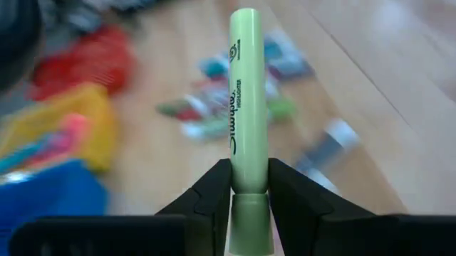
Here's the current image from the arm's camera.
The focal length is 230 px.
Forward gap along the gripper's axis between gripper tips and the light-green marker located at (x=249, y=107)? 0.006m or so.
Where do I need to move, side to side and up and down, to be pointing at the light-green marker? 0.001m to the left and 0.029m up.
